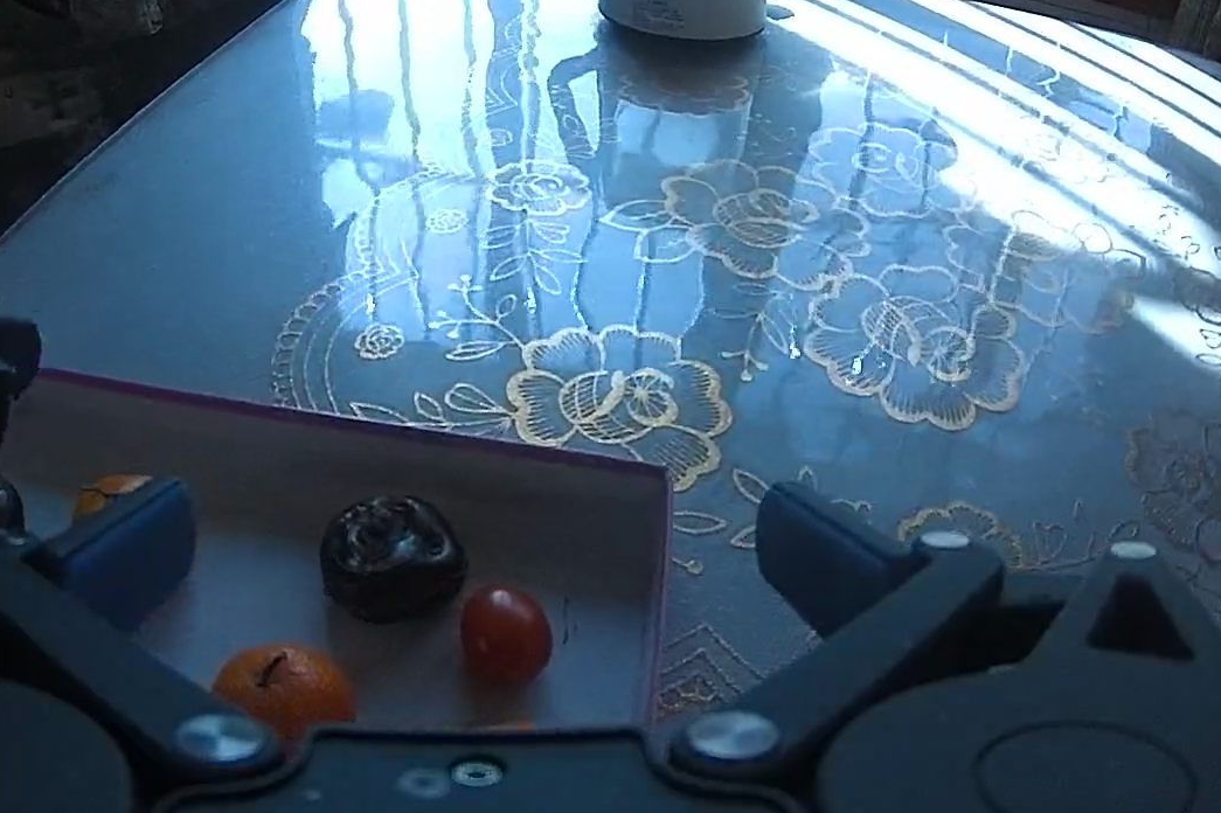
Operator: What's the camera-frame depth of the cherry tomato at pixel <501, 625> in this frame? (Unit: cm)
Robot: 23.1 cm.
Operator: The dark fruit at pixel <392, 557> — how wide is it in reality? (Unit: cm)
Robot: 4.3 cm.
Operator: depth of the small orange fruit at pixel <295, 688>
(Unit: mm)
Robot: 203 mm.
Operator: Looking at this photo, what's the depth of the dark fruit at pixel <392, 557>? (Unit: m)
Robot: 0.248 m.
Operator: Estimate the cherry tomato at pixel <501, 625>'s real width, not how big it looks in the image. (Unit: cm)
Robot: 2.6 cm.
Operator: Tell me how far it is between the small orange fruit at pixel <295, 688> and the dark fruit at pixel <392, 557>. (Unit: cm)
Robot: 5.5 cm.
